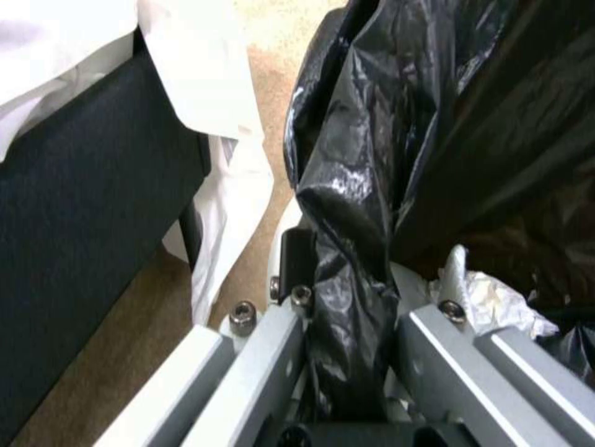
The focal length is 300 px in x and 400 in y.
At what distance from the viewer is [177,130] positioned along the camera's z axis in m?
0.304

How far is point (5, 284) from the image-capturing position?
0.205 meters

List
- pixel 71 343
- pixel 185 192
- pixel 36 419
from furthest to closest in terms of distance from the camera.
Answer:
pixel 36 419, pixel 185 192, pixel 71 343

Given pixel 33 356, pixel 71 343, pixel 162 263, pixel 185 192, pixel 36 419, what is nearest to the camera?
pixel 33 356

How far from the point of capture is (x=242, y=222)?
432mm

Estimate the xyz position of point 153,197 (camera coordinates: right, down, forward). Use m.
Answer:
(-0.146, -0.019, 0.305)

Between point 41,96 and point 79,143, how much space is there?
0.034 metres

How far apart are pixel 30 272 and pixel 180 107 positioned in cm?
14.2

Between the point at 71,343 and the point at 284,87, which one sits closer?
the point at 71,343

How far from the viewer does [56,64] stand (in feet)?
0.627

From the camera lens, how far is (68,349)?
0.882 ft

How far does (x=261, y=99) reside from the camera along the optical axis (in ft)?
2.583

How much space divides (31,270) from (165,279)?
1.011 feet

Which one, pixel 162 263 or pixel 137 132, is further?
pixel 162 263

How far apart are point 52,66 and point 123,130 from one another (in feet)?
0.213

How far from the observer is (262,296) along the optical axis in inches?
20.52

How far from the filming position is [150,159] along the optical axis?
11.25 inches

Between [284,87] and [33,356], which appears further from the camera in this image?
[284,87]

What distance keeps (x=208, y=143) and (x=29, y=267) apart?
0.196 metres

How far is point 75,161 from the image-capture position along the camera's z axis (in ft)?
0.730

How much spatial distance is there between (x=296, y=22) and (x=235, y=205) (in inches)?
30.29

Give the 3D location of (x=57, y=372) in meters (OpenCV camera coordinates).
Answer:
(-0.214, 0.100, 0.267)

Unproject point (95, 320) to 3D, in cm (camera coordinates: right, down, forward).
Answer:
(-19.3, 7.0, 28.5)
